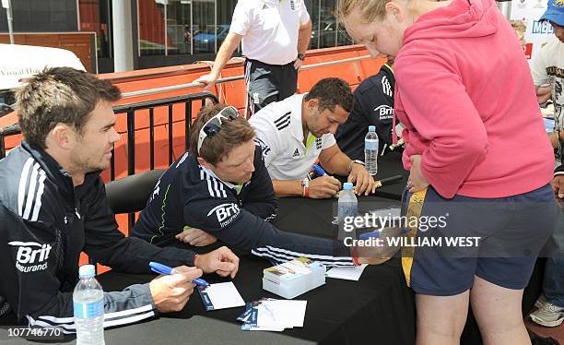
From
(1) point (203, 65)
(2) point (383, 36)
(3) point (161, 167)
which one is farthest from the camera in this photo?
(1) point (203, 65)

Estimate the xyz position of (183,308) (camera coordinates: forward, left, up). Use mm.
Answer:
(1511, 256, -355)

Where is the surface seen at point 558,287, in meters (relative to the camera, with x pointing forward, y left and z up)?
(2.64, -1.26, -0.52)

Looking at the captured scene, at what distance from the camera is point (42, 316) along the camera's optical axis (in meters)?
1.40

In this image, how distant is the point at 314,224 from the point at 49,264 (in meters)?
1.03

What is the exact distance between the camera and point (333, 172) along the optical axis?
9.92 feet

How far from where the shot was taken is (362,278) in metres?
1.73

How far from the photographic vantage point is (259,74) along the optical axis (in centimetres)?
466

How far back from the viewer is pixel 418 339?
1691mm

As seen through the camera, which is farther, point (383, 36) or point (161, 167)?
point (161, 167)

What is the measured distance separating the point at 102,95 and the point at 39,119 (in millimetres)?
184

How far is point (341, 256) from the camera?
5.83 ft

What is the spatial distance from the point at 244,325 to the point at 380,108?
2070 mm

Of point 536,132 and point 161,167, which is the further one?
point 161,167

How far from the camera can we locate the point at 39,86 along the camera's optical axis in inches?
60.2

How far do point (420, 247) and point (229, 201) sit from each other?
678 mm

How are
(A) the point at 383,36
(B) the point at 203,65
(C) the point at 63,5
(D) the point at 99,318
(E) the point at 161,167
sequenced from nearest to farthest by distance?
1. (D) the point at 99,318
2. (A) the point at 383,36
3. (E) the point at 161,167
4. (B) the point at 203,65
5. (C) the point at 63,5

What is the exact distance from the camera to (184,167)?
6.78 ft

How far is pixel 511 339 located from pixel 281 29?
344 cm

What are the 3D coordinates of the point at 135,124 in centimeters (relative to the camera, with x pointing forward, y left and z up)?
(450, 114, 37)

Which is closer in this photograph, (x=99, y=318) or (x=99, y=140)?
(x=99, y=318)

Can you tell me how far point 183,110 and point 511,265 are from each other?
12.7 ft

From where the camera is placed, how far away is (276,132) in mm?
2691
